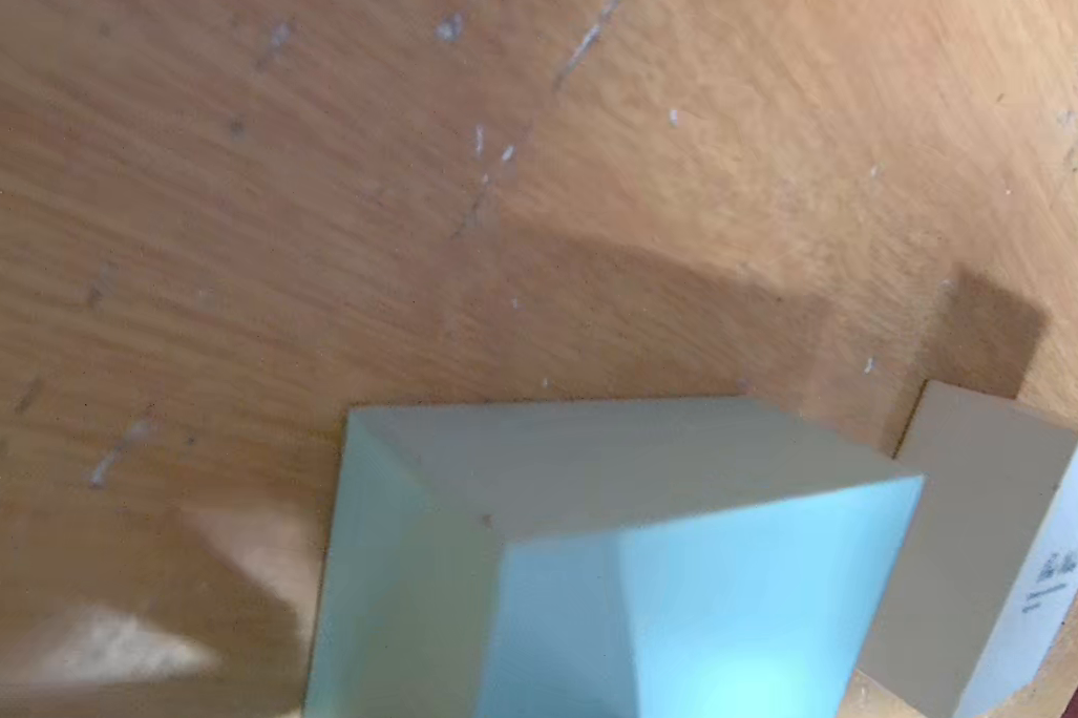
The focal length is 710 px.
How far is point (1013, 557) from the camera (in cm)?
17.8
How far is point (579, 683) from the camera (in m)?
0.082
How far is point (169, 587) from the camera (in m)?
0.088
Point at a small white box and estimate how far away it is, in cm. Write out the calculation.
Position in the image: (1024, 482)
Edge pixels: (915, 706), (1038, 413)
Apparent size = √((1038 − 915)² + (706 − 413)²) = 318 px
Physical size ≈ 8.0 cm
Depth = focal length × physical size ÷ apparent size = 710 × 8.0 ÷ 318 = 17.9 cm
